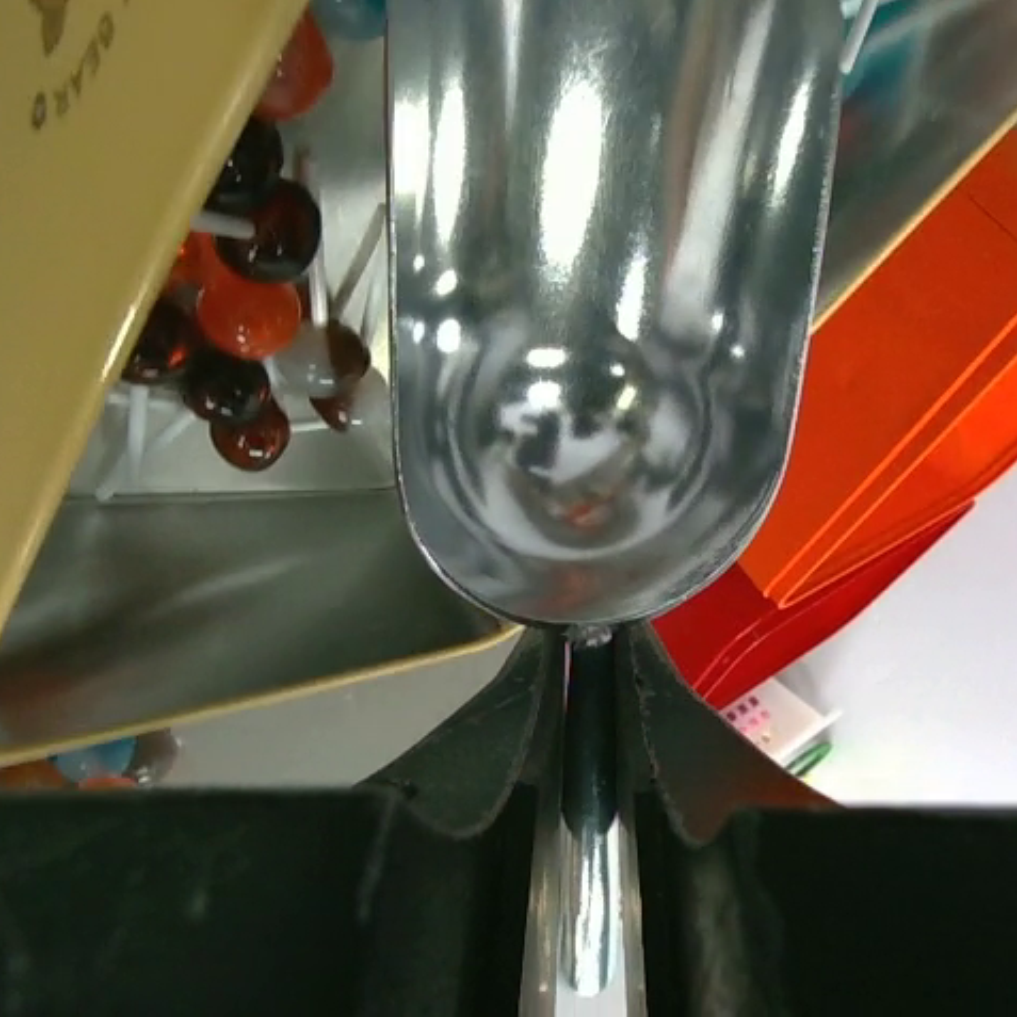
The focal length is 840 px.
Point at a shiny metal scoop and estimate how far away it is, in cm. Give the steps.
Pixel: (612, 158)
Edge pixels: (395, 310), (811, 310)
Span in pixels = 811 - 395 = 416 px
Real span ≈ 5.6 cm
Distance from the camera = focal length * real span / span in pixels = 840 * 5.6 / 416 = 11.3 cm
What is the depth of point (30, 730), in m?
0.115
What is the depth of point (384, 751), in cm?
39.7
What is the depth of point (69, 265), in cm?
7.7
